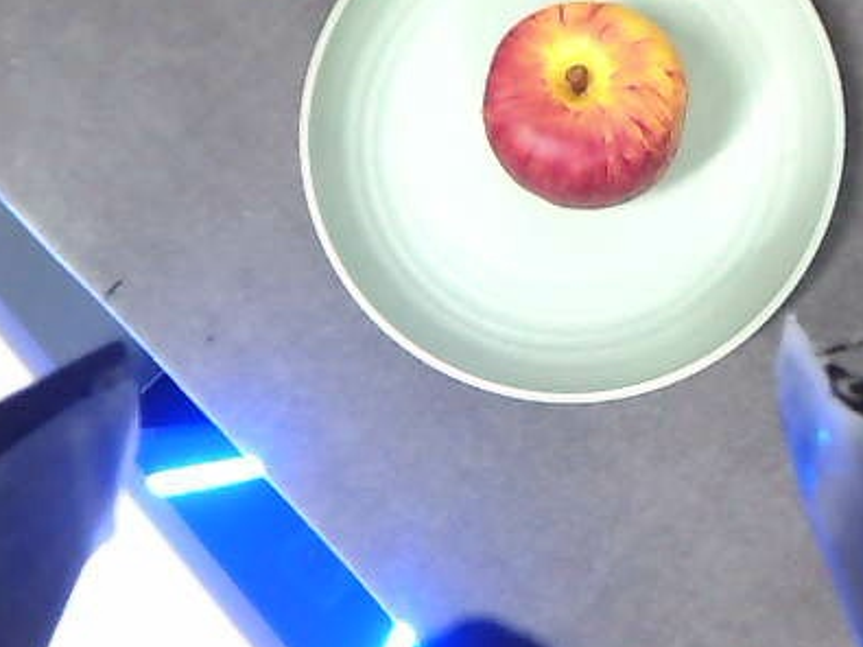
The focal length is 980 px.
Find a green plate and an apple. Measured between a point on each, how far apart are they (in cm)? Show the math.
Green plate: pixel (527, 298), depth ≈ 37.9 cm
Apple: pixel (586, 79), depth ≈ 32.2 cm
Gap across the image ≈ 8.0 cm
Depth gap = 37.9 - 32.2 = 5.7 cm
Total distance = √(gap across the image² + depth gap²) = √(8.0² + 5.7²) = 9.8 cm
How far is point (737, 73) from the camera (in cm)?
37.5
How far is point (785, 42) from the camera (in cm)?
36.4
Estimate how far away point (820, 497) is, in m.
0.113
